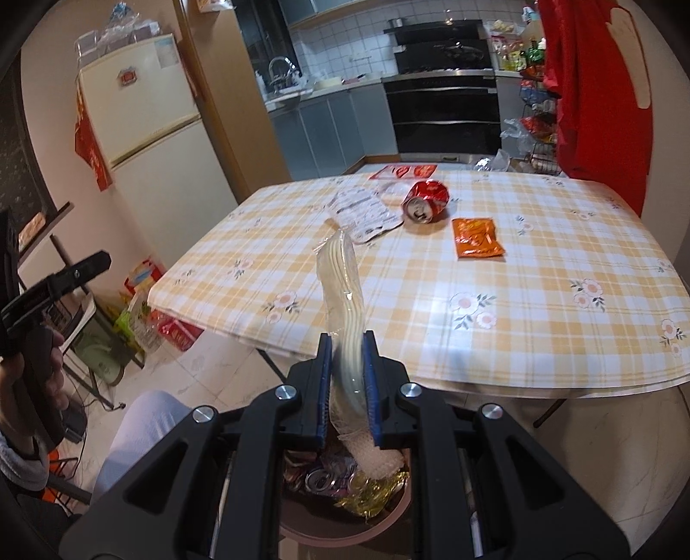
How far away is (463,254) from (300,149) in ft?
4.921

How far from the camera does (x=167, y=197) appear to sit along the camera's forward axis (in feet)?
2.947

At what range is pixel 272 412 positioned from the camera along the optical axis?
66 millimetres

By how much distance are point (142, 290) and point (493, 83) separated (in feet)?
8.508

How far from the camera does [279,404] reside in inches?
2.74

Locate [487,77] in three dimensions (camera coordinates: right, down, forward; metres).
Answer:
(1.022, -1.437, 1.304)

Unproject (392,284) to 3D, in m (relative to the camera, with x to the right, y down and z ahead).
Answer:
(0.069, 0.011, 0.384)

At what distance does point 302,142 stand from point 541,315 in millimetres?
1680

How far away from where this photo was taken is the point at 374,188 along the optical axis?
66.3 centimetres

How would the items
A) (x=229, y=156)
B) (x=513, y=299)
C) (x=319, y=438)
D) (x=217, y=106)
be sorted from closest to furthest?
(x=319, y=438)
(x=513, y=299)
(x=217, y=106)
(x=229, y=156)

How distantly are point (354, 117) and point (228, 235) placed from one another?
1.887 m

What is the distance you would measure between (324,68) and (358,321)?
10.424ft

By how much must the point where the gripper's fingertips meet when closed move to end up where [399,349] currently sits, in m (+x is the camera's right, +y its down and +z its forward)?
(0.062, 0.050, 0.170)

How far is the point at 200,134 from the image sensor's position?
0.940 meters

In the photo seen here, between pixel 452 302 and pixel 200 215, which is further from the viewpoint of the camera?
pixel 200 215

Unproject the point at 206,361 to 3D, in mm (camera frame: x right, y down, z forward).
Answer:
(-609, 376, 1011)

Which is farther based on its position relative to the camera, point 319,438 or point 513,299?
point 513,299

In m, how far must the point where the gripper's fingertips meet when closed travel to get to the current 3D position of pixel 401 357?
0.182

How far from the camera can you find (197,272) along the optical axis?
57.6 centimetres

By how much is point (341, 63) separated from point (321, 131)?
4.344 feet

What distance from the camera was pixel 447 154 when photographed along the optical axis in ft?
6.358

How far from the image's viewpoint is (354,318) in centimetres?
13.1

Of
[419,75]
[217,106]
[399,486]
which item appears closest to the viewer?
[399,486]

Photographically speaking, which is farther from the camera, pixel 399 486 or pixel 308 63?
pixel 308 63

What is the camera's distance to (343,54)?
2.075m

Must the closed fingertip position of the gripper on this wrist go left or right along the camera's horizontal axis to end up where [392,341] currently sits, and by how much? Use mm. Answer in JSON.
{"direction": "right", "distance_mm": 56}

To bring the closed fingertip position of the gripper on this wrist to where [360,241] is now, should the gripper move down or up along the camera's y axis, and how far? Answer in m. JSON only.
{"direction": "up", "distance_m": 0.099}
